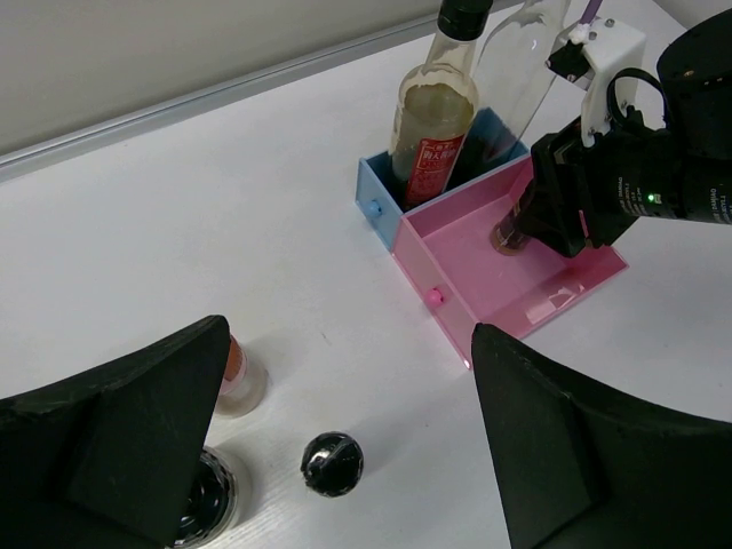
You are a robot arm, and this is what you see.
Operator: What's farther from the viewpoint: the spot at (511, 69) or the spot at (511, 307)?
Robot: Of the two, the spot at (511, 69) and the spot at (511, 307), the farther is the spot at (511, 307).
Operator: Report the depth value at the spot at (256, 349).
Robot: The picture puts the spot at (256, 349) at a depth of 42.6 centimeters.
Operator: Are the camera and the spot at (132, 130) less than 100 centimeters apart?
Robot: yes
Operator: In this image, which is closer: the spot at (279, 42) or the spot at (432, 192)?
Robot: Comparing the spot at (279, 42) with the spot at (432, 192), the nearer to the camera is the spot at (432, 192).
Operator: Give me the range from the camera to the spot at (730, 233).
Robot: The spot at (730, 233) appears at a camera distance of 53.6 centimeters.
